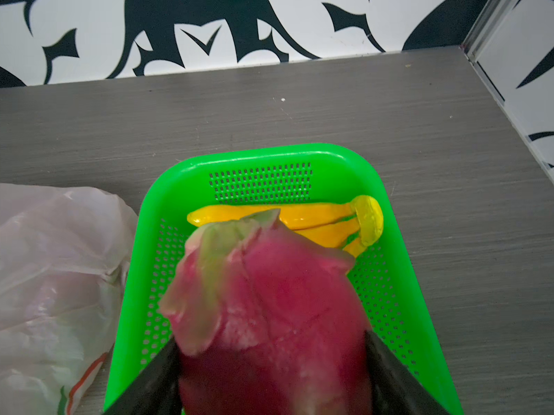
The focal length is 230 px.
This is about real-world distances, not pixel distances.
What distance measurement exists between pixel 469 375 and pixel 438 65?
1.738ft

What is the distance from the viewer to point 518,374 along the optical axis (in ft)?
0.84

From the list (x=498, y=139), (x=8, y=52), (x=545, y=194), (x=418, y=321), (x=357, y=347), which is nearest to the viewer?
(x=357, y=347)

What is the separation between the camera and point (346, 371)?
0.07 meters

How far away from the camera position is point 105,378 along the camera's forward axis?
0.27 meters

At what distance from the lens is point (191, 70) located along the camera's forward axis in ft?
1.81

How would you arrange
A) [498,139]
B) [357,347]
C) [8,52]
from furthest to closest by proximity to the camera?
[8,52] > [498,139] > [357,347]

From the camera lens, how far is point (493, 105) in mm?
437

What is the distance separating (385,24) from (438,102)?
0.20 m

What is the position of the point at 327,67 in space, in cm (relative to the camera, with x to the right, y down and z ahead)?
(10.7, -28.3, 50.8)

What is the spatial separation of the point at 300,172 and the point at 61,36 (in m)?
0.58

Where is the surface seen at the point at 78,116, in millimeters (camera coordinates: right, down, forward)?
(-405, -174, 470)

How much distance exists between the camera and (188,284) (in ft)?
0.27

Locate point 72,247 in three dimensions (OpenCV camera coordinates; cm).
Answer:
(-20.0, 3.7, 22.3)

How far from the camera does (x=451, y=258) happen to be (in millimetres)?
316

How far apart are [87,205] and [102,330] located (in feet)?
0.44

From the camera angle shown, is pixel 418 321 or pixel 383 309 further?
pixel 383 309

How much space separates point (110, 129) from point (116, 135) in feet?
0.07

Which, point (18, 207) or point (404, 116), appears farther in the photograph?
point (404, 116)

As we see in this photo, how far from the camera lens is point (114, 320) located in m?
0.26

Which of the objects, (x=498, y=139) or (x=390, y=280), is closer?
(x=390, y=280)

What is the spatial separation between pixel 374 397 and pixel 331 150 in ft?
0.79

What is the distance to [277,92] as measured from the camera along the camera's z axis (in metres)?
0.48
